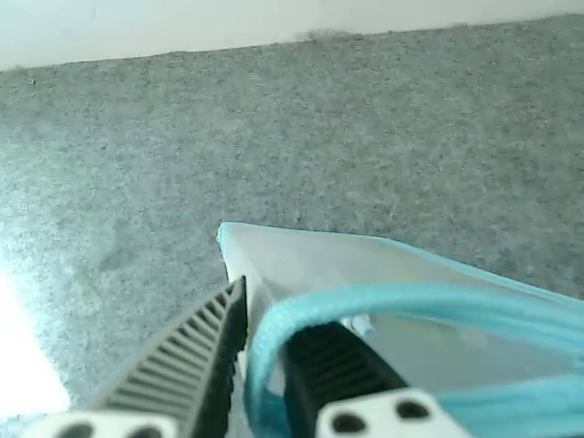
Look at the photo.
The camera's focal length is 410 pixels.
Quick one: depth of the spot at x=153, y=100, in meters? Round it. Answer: 0.38 m.
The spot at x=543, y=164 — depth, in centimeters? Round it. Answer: 31 cm.
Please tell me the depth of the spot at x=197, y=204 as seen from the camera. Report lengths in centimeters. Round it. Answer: 32 cm.
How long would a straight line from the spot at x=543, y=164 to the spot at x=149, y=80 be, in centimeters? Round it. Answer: 35 cm.
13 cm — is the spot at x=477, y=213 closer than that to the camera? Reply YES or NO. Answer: NO.
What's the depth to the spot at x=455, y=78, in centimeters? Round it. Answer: 35 cm.
